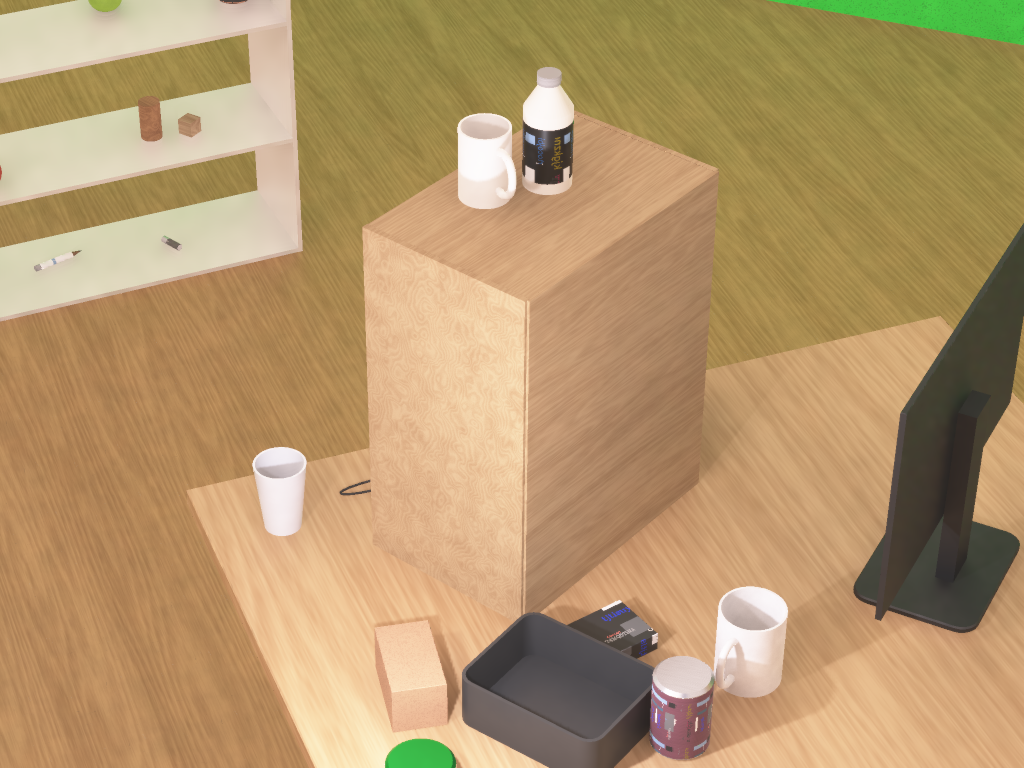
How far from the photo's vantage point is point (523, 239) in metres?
3.010

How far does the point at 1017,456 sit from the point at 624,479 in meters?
0.611

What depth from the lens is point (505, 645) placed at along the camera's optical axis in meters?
3.087

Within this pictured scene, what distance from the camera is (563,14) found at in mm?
6041

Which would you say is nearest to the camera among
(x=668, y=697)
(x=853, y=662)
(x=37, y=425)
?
(x=668, y=697)

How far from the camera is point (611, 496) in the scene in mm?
3250

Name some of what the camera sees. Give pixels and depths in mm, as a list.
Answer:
- cup [281, 488]: 3279 mm
- can [681, 707]: 2943 mm

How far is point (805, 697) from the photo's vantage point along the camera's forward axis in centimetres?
309.0

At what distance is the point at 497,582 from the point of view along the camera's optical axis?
318.5cm

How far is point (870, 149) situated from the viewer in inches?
217.69

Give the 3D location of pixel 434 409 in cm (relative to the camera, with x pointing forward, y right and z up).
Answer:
(310.4, -9.7, -3.2)

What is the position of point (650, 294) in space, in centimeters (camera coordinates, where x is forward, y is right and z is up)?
(312.4, 17.5, 11.3)

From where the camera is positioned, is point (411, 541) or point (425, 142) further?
point (425, 142)

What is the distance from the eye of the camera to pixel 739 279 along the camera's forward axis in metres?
5.100

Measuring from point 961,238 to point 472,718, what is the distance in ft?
8.274

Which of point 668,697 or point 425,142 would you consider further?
point 425,142

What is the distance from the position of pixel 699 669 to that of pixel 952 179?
2687 mm

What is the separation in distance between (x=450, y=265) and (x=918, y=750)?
2.690 feet
